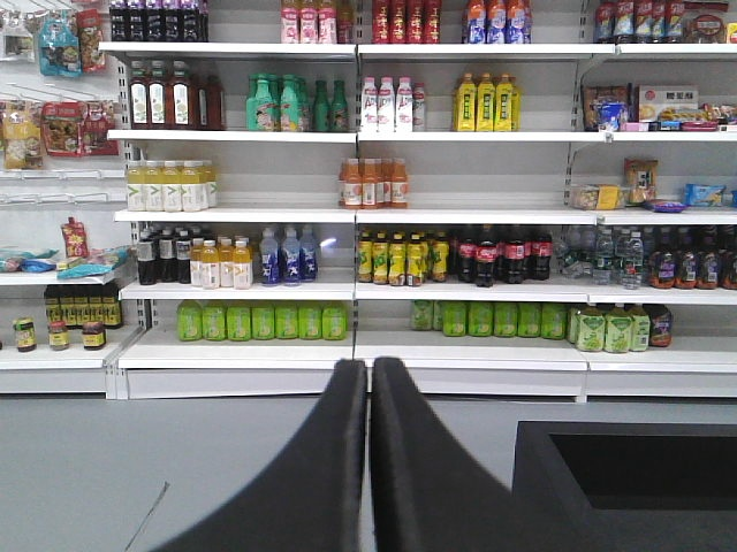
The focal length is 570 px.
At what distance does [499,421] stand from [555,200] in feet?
3.070

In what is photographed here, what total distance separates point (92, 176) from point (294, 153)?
81.2 centimetres

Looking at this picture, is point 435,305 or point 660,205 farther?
point 435,305

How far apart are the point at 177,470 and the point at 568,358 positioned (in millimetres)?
1412

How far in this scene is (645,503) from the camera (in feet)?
1.823

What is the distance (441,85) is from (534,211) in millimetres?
608

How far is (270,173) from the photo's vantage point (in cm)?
231.9

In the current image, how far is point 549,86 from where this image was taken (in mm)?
2231

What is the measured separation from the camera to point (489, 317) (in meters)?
2.314

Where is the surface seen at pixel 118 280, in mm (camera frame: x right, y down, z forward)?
(-1015, 86, 2354)

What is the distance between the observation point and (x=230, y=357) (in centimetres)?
214.6

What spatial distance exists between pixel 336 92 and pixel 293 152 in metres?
0.294

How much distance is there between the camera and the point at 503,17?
1.966m

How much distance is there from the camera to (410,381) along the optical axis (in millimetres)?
102

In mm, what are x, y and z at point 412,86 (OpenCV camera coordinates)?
(182, -661, 2181)

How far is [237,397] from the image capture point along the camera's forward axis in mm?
2137

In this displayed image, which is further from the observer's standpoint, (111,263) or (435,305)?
(435,305)

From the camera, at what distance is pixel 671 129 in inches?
78.71

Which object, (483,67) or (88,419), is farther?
(483,67)

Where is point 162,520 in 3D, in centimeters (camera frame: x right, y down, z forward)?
(-52.6, 68.3, 149.9)

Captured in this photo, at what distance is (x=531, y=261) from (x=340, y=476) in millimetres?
2275
